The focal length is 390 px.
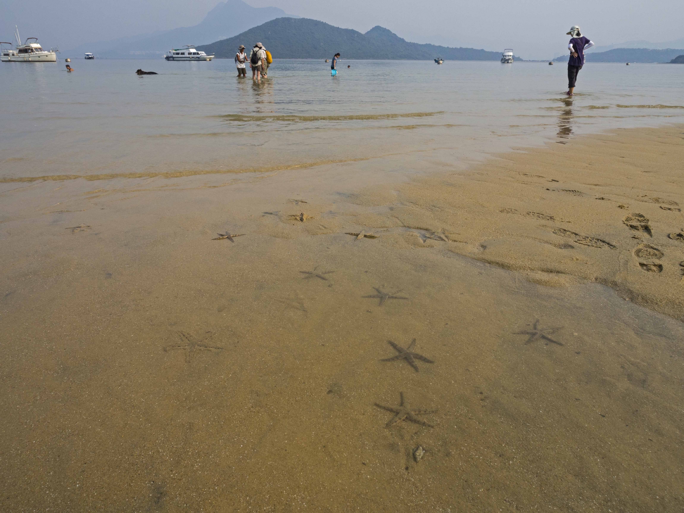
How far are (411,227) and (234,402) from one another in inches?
95.2

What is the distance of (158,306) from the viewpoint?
98.0 inches

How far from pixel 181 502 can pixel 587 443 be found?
162 centimetres

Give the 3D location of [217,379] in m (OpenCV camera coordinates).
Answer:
(-0.61, 0.61, 1.93)

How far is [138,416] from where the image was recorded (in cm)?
173

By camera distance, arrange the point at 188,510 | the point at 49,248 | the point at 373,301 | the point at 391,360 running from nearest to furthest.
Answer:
1. the point at 188,510
2. the point at 391,360
3. the point at 373,301
4. the point at 49,248

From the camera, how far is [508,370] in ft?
6.56

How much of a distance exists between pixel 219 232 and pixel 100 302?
4.13 ft

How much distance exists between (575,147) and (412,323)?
652cm

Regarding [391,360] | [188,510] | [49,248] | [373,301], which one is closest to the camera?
[188,510]

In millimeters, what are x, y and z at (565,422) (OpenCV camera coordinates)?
(983, 728, 1714)

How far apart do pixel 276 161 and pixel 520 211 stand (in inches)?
148

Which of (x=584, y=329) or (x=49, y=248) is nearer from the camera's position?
(x=584, y=329)

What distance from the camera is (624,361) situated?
2055 mm

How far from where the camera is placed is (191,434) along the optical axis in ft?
5.40

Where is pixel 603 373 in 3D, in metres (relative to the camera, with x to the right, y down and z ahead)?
(1.33, 0.59, 1.98)

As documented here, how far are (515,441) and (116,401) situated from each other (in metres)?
1.78

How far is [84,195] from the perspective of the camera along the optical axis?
4562mm

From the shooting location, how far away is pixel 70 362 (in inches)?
79.7

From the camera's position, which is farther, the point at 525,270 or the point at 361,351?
the point at 525,270

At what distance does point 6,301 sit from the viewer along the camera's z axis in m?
2.52

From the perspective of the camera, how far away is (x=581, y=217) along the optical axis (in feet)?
12.7
